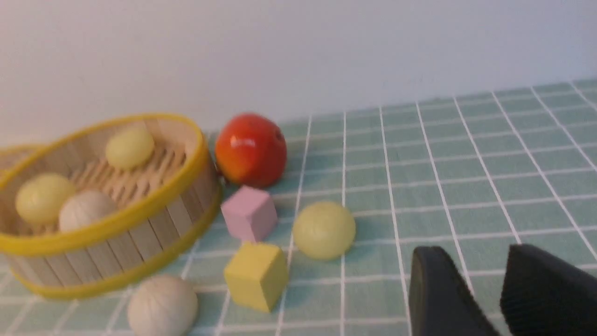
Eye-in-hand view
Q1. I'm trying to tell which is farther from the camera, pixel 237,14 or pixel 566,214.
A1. pixel 237,14

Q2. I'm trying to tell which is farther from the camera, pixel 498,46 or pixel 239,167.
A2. pixel 498,46

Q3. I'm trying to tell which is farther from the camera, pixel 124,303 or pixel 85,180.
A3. pixel 85,180

